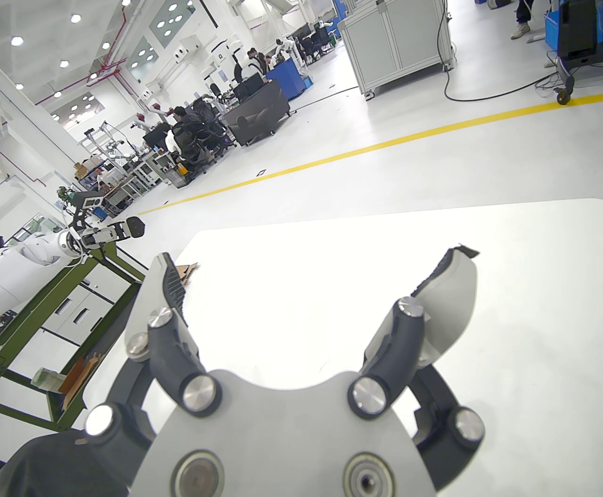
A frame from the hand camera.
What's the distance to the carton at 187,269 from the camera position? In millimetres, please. It's 686 millimetres away.
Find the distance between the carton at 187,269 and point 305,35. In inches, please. Somewhere around 228.7 inches.
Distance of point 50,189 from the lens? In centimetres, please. 461.6 centimetres, roughly.
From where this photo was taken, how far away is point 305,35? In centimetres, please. Depth: 445.8 centimetres.
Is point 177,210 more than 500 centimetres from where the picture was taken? no
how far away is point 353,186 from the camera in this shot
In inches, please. 65.0 inches or so.
